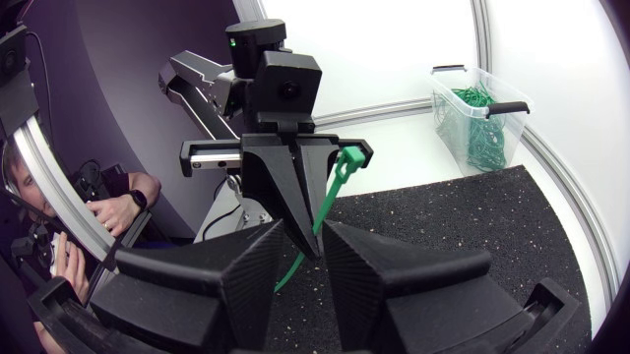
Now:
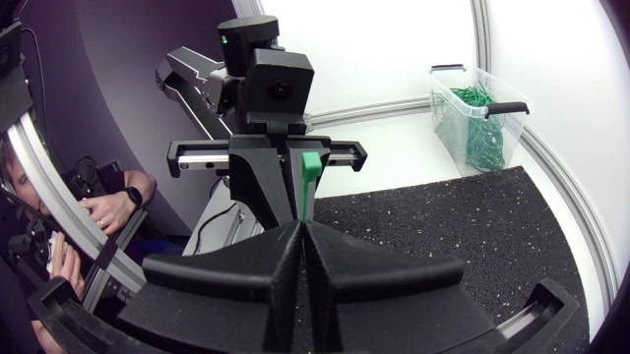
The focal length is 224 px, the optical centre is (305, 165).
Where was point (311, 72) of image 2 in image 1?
[319, 72]
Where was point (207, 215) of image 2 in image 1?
[211, 217]
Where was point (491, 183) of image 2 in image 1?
[493, 182]
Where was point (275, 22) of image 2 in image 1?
[282, 25]
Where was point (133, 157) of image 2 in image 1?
[136, 160]
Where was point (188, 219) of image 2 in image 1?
[192, 221]
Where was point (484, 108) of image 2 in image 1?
[485, 108]
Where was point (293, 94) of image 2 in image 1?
[302, 94]
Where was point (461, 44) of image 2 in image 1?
[461, 44]
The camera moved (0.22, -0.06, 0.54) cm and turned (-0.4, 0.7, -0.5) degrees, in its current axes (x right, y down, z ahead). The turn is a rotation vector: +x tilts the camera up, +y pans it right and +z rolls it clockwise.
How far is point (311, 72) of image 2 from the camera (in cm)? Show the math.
Same point in image 1: (319, 72)
Lens distortion: too large to triangulate
Depth by eye ≈ 14.7 cm
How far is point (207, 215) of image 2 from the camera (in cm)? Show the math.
Same point in image 1: (211, 217)
Lens distortion: too large to triangulate
Depth by eye ≈ 54.8 cm
